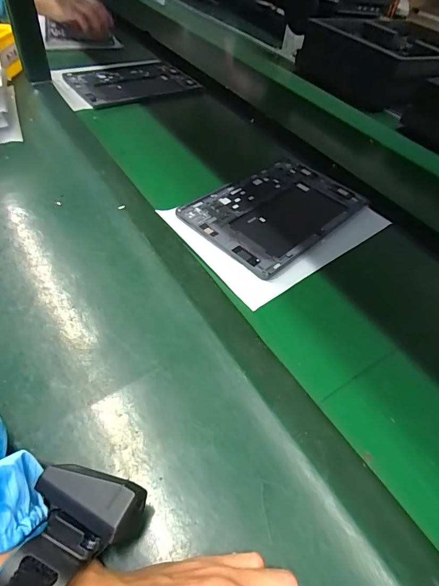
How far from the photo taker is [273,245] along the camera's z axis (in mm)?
464

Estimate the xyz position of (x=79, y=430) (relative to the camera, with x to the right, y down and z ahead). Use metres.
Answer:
(-0.116, 0.115, 0.297)

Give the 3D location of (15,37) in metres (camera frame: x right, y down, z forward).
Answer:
(-0.394, -0.492, 0.688)

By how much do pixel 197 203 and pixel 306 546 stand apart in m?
0.415

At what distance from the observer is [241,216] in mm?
506

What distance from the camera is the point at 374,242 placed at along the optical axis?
50.3 centimetres

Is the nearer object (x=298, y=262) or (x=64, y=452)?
(x=64, y=452)

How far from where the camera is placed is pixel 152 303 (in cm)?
38.6

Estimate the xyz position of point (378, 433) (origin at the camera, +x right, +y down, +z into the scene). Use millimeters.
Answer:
(143, 126, 320)

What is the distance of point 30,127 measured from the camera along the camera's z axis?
24.58 inches

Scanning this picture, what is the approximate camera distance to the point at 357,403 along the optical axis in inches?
13.28

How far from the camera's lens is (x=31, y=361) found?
1.104ft

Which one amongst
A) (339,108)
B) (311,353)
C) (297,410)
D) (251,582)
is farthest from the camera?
(339,108)

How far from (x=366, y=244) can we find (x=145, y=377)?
1.152 feet

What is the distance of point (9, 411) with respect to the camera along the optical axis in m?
0.304

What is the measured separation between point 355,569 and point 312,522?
37 mm

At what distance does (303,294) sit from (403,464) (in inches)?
7.67

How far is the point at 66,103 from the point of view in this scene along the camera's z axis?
691 mm

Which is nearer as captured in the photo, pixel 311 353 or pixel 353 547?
pixel 353 547

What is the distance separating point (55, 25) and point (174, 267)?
36.87 inches

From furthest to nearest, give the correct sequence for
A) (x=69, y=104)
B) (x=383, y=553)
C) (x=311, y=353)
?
(x=69, y=104), (x=311, y=353), (x=383, y=553)

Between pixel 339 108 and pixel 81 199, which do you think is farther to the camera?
pixel 339 108
